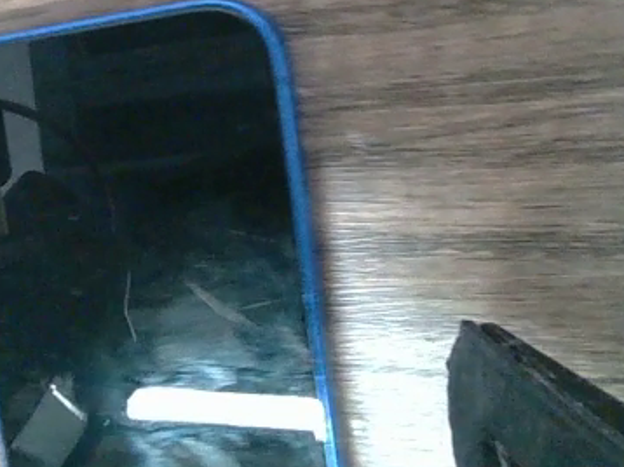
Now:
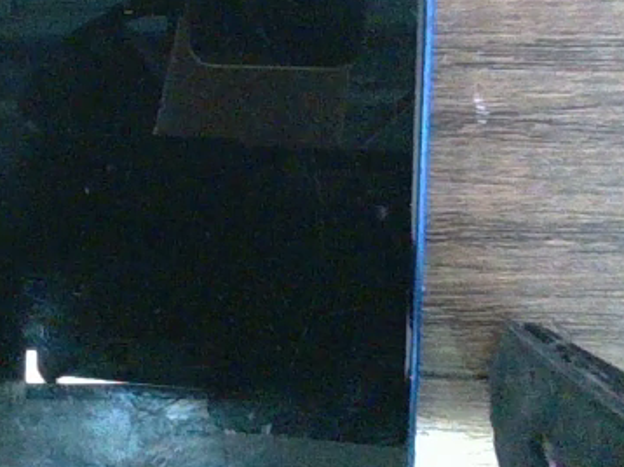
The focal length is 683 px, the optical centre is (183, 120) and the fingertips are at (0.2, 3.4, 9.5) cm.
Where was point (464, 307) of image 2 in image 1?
[375, 307]
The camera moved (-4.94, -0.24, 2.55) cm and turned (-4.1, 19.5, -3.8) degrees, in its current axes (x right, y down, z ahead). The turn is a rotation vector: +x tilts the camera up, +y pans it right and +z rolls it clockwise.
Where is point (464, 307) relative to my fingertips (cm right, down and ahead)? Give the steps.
In image 1: (375, 307)
Lens distortion: small
Corrected for the turn = (375, 307) rotated by (4.1, -19.5, 3.8) degrees = (126, 254)
Parallax in x = 126 - 464 = -338 px
Pixels from centre = 126 - 183 = -57 px
Depth = (focal length * move right - pixels from centre * move ahead) / parallax = (683 * (-4.94) - (-57) * 2.55) / (-338) = (-3374.02 - (-145.35)) / (-338) = -3228.67 / (-338) = 9.6 cm
Right of the camera = (x - centre x) * depth / focal length = (464 - 183) * 9.6 / 683 = 3.9 cm
Down from the camera = (y - centre y) * depth / focal length = (307 - 120) * 9.6 / 683 = 2.6 cm
Offset = (right, down, depth) - fingertips = (3.9, 2.6, 9.6) - (0.2, 3.4, 9.5) = (3.7, -0.8, 0.1) cm
If I closed now, would that point be between the fingertips? maybe
